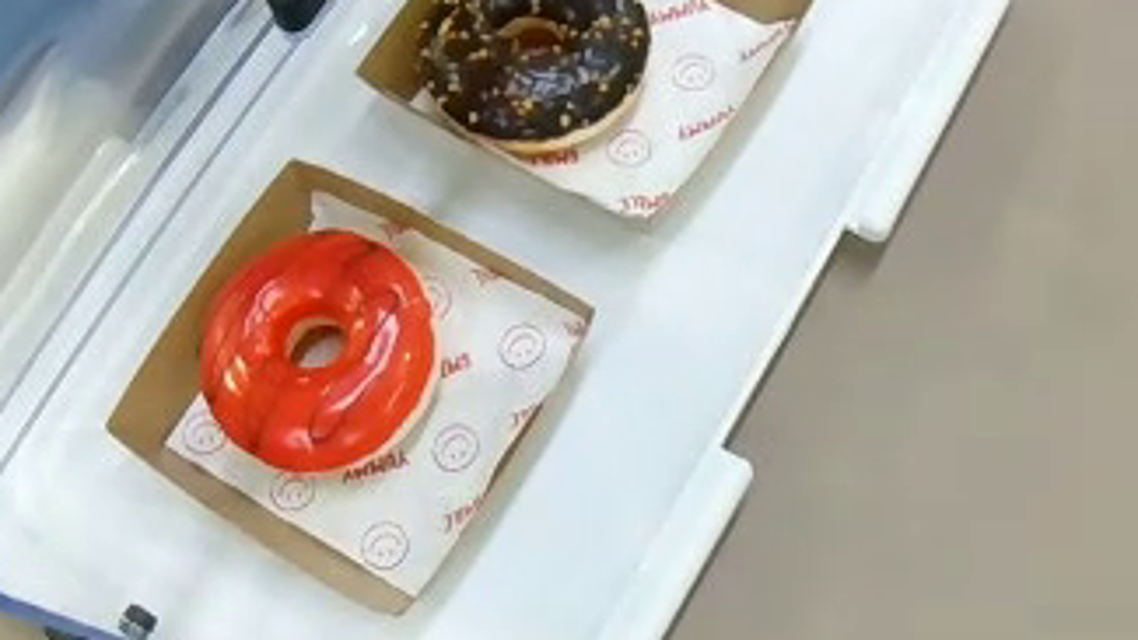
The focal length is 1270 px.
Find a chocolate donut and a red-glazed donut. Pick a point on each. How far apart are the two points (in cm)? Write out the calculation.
Chocolate donut: at (533, 43), depth ≈ 48.7 cm
Red-glazed donut: at (334, 417), depth ≈ 44.4 cm
Gap in the image plane ≈ 16.6 cm
Depth gap = 48.7 − 44.4 = 4.3 cm
Distance = √(gap in the image plane² + depth gap²) = √(16.6² + 4.3²) = 17.1 cm
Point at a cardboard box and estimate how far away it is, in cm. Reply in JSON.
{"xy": [162, 386], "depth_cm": 46.5}
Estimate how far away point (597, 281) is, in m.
0.480
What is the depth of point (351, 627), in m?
0.442
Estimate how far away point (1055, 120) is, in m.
0.487
